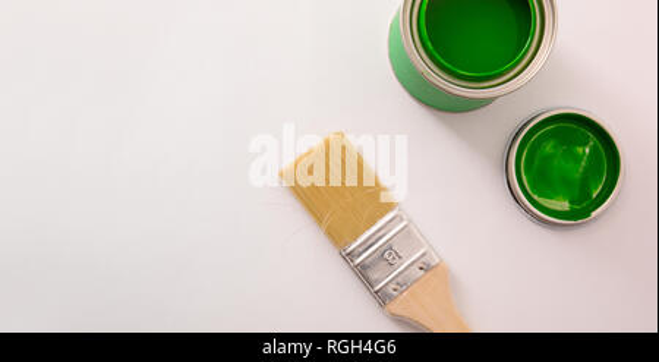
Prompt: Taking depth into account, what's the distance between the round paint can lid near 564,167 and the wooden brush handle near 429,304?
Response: I get 137 mm.

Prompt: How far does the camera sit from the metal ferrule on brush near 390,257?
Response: Depth: 420 mm.

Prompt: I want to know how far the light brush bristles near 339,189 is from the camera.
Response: That's 419 mm.

